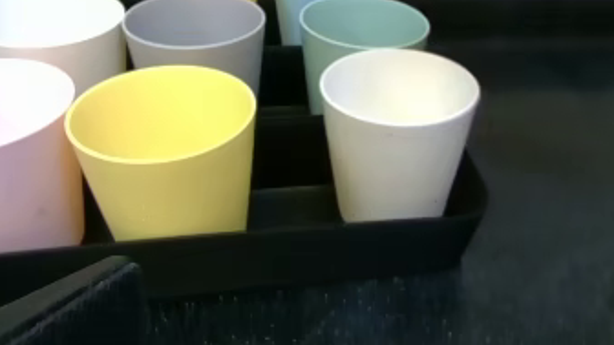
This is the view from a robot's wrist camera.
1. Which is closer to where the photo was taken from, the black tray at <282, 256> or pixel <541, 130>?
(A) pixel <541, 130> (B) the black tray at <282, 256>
(B) the black tray at <282, 256>
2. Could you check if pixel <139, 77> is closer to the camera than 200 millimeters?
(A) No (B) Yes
(A) No
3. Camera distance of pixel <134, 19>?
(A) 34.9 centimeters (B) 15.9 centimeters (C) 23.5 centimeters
(A) 34.9 centimeters
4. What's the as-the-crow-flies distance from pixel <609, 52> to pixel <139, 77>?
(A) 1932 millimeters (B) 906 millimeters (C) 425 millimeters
(C) 425 millimeters
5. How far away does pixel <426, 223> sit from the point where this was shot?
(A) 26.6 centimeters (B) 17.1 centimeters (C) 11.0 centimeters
(A) 26.6 centimeters
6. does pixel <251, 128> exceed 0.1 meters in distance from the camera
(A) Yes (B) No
(A) Yes
